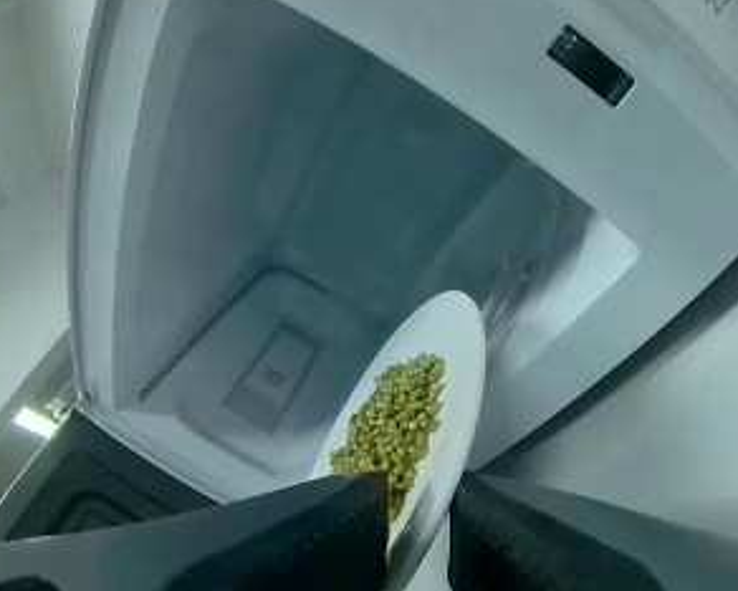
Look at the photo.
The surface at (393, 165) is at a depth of 14.5 in.
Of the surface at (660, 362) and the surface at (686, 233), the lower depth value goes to the surface at (686, 233).
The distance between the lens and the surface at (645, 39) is 2.8 in.
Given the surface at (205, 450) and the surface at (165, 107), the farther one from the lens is the surface at (205, 450).
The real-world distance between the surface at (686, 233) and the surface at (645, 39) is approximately 2.4 in.
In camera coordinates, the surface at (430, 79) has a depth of 3.8 in.
